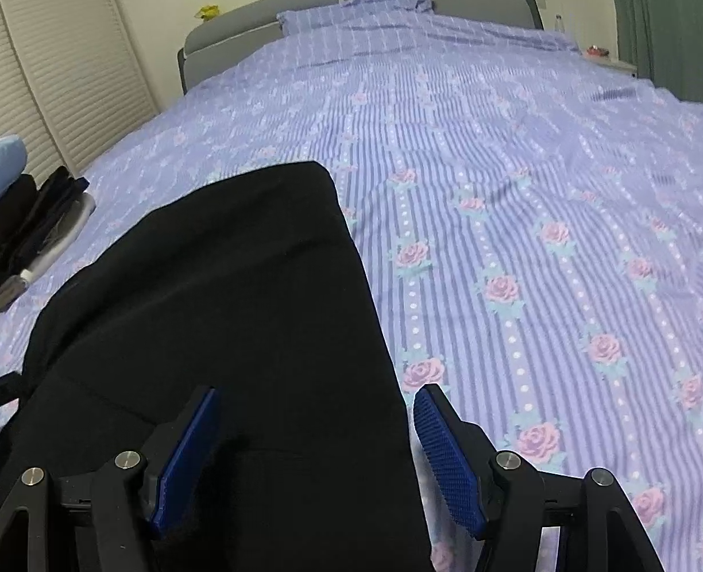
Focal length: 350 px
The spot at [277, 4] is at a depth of 134.4 centimetres.
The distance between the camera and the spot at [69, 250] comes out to 36.9 centimetres.
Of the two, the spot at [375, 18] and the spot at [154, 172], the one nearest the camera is the spot at [154, 172].
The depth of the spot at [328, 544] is 9.8 centimetres.
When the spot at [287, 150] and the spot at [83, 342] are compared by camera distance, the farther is the spot at [287, 150].
